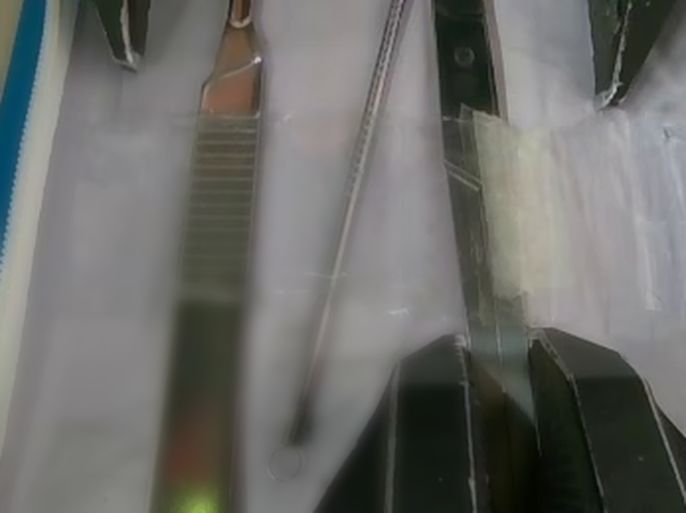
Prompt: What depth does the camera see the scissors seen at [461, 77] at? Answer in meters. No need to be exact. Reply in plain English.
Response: Its depth is about 0.12 m.

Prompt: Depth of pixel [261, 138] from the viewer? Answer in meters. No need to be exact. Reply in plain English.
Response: The depth is 0.12 m.

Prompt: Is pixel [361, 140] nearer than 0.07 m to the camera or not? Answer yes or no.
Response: no

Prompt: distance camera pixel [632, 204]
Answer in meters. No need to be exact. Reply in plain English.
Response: Depth: 0.11 m.

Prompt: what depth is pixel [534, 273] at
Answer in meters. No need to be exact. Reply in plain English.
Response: Somewhere near 0.11 m.

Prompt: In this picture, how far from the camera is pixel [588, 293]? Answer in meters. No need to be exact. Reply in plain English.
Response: Estimated at 0.11 m.

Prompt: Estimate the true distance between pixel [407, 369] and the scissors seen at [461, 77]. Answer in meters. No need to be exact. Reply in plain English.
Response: The distance is about 0.05 m.

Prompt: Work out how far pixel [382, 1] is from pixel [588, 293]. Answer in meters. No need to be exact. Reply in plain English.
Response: Roughly 0.06 m in a straight line.

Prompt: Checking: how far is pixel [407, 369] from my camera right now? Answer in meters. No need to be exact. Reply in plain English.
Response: Depth: 0.09 m.

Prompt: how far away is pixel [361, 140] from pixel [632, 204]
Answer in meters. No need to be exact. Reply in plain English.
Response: Just about 0.04 m.

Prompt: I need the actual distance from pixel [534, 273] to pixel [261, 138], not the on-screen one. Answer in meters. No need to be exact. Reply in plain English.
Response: 0.04 m

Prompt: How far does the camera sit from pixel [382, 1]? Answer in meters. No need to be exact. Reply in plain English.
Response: Estimated at 0.13 m.

